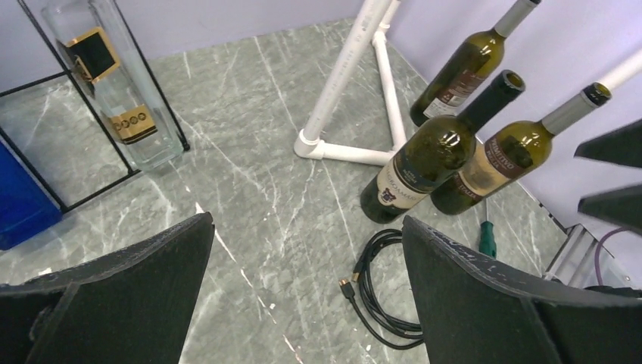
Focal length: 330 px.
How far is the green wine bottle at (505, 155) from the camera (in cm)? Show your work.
Real span ≈ 28.7 cm
Edges: (432, 199), (609, 94)
Apparent span = √((609 - 432)² + (199 - 94)²) = 206 px
Depth = focal length × real span / apparent span = 330 × 28.7 / 206 = 46.0 cm
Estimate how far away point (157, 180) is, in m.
0.453
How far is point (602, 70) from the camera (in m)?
0.576
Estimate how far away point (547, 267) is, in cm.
62.0
